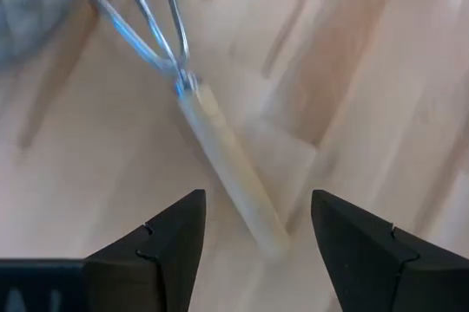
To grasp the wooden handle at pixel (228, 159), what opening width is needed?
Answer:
0.7 in
